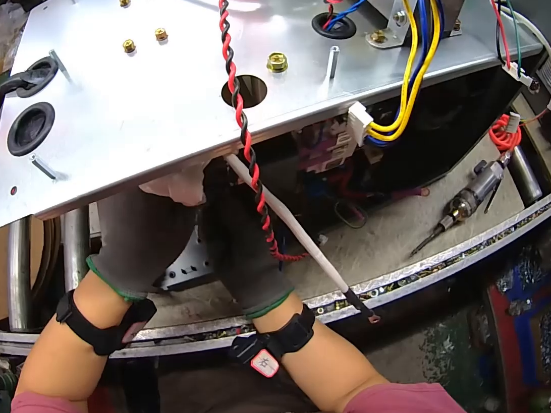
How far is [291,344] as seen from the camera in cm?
32.0

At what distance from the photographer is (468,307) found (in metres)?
1.060

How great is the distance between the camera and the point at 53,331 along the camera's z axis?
20.9cm

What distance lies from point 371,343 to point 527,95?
95.5 cm

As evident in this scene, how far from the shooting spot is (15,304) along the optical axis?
390 mm

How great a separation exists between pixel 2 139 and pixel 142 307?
0.216m

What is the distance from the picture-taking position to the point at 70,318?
8.44 inches

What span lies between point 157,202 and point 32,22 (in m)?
0.234

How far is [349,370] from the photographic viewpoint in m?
0.319

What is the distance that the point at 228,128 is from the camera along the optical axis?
0.482 feet

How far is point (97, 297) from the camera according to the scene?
0.221m

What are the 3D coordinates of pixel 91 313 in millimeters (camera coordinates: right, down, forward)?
(-151, 95, 219)

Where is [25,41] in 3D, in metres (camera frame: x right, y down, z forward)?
(-0.232, -0.151, 0.189)

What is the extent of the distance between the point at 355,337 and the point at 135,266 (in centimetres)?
100.9

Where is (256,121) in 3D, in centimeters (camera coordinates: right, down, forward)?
(-0.9, -4.2, 14.8)

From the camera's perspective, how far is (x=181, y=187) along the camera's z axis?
17.3 cm
